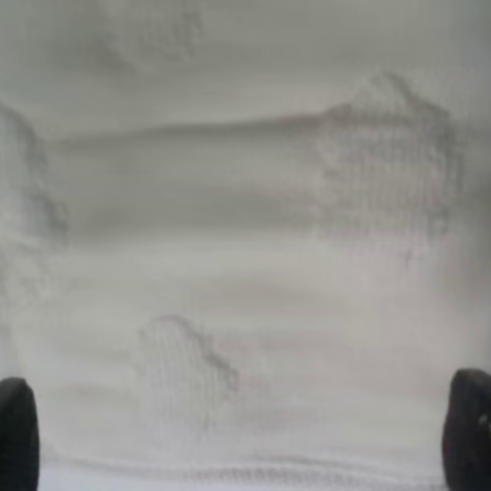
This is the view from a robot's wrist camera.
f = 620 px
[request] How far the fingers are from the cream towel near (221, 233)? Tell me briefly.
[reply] Straight-line range from the fingertips to the cream towel near (221, 233): 3.7 cm.
